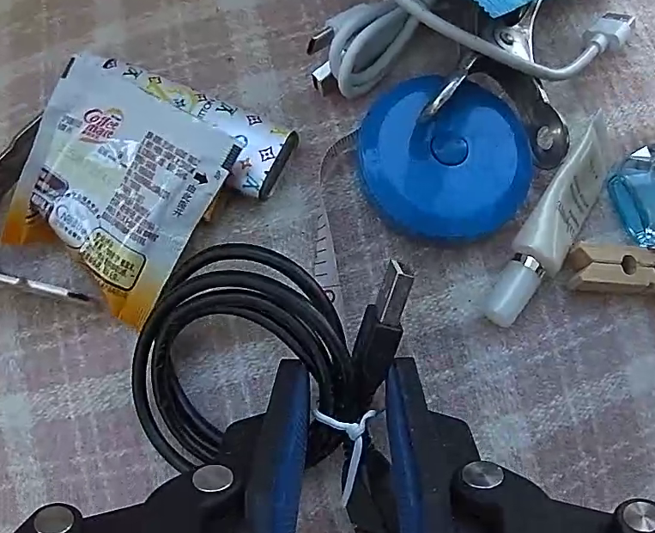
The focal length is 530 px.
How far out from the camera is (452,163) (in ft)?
0.44

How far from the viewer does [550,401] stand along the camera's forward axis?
0.13 m

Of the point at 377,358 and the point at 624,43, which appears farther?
the point at 624,43

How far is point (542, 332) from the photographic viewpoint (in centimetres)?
13.8

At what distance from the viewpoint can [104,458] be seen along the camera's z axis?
0.13 metres

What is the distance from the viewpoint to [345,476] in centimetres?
12.4

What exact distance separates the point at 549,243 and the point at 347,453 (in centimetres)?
7.4

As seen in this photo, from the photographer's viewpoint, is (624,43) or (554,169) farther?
(624,43)

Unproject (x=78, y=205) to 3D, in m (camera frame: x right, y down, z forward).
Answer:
(-0.067, -0.016, 0.130)

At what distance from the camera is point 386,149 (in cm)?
13.5

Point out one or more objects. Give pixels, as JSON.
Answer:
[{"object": "coiled black cable", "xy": [221, 342]}]

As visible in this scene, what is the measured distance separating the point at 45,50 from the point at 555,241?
0.18 meters

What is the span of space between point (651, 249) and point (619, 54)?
77 millimetres

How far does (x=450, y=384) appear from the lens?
0.445 feet

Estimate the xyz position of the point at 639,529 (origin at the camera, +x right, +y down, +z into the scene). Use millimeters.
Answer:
(46, 40, 61)

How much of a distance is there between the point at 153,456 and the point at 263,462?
2.49 inches

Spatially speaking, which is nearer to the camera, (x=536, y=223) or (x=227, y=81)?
(x=536, y=223)

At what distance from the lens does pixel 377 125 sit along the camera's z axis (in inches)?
5.38
